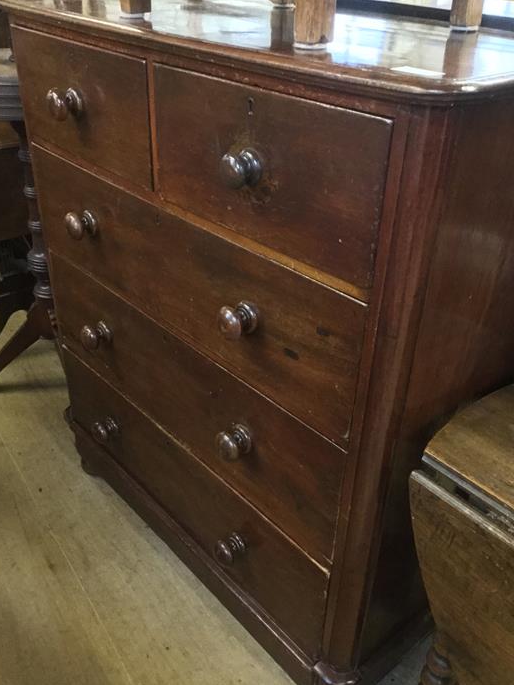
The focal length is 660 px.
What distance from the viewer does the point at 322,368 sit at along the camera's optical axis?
0.78m

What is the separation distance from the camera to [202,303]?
0.94m

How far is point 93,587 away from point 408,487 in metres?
0.81

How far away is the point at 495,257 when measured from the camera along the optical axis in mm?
757

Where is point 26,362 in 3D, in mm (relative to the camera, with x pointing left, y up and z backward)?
(712, -62, -2033)

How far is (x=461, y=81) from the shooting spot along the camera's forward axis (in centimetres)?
58

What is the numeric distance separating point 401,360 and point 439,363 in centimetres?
8

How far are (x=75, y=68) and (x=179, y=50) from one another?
28 cm

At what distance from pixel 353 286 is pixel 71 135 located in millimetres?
616

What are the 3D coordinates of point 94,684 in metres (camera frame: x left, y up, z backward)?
(0.29, -0.61, -1.17)

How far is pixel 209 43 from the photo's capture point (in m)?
0.75

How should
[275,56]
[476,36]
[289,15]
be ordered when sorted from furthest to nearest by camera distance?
[289,15], [476,36], [275,56]

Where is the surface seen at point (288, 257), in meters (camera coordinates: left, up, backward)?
(-0.04, 0.10, -0.76)

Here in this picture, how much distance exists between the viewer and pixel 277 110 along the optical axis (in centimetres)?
69

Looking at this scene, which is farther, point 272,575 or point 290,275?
point 272,575

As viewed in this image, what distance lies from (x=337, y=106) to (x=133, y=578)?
3.53 ft

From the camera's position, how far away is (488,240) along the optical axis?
0.73 metres

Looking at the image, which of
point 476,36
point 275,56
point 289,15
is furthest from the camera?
point 289,15

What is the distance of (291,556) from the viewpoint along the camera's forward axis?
0.99m

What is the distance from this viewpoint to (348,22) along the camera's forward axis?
934 mm

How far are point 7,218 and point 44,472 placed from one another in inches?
26.2

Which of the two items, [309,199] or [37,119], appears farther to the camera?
[37,119]

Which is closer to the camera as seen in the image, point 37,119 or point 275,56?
point 275,56
